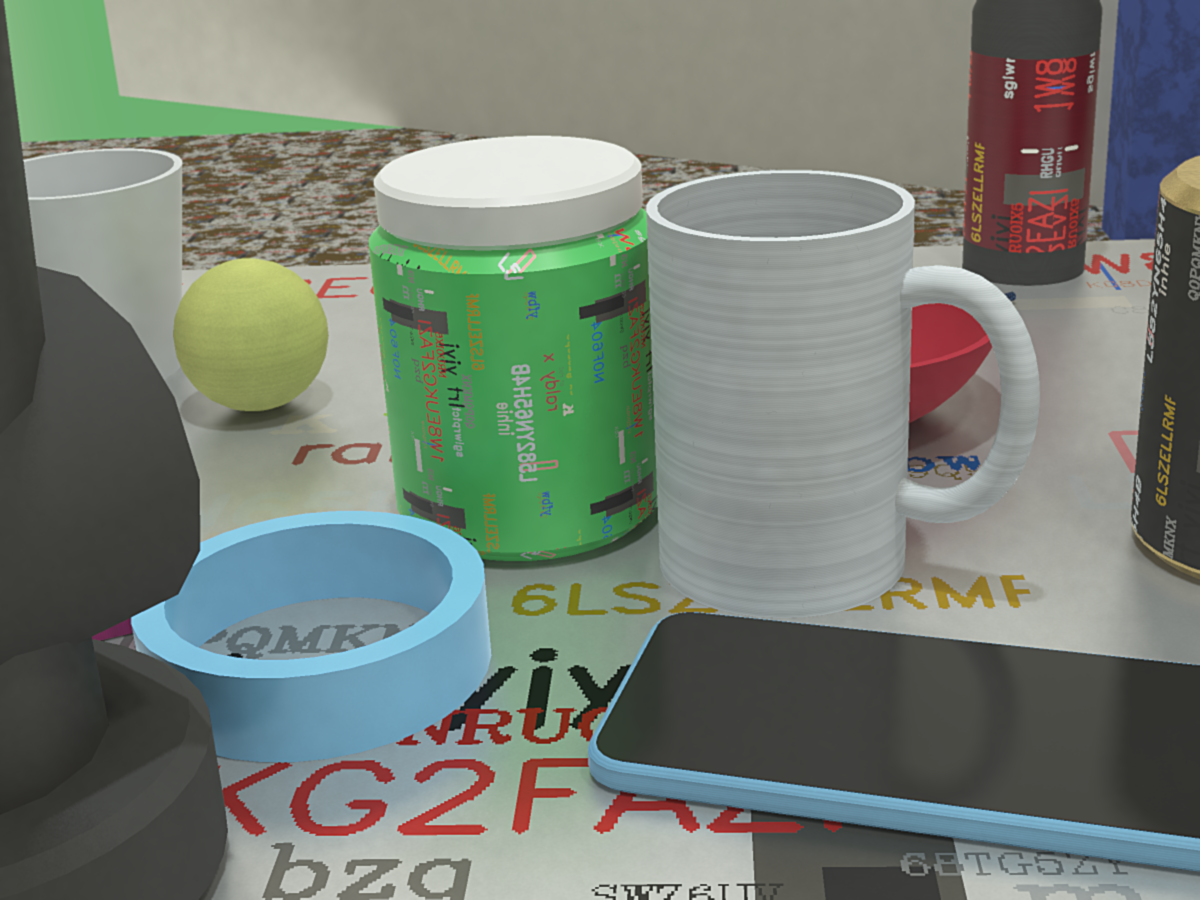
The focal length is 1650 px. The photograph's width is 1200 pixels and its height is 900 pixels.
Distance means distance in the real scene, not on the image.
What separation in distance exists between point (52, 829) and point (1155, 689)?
10.05 inches

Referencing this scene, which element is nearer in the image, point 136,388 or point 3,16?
point 3,16

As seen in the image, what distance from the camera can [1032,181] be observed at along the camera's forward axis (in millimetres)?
697

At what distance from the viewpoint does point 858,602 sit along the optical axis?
0.464 m

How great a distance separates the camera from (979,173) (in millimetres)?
711

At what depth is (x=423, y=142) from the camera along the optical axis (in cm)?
481.9

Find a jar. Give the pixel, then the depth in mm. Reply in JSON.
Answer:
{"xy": [517, 342], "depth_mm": 466}

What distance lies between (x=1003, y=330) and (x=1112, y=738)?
0.109 metres

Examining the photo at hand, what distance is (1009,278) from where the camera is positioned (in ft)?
2.352

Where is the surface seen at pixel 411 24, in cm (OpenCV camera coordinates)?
(-55.4, -125.0, 485.9)

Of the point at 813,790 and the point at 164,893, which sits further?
the point at 813,790

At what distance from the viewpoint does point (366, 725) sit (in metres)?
0.407

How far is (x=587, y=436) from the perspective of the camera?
48.3cm

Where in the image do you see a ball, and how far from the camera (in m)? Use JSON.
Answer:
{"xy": [250, 334], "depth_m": 0.590}

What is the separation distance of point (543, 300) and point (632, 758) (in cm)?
13.9

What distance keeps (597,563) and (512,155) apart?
0.413ft

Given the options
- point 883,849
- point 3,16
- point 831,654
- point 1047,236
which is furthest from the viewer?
point 1047,236

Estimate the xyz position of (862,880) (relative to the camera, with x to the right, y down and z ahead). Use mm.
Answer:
(56, 92, 354)

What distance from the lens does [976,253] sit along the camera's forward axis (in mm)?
725
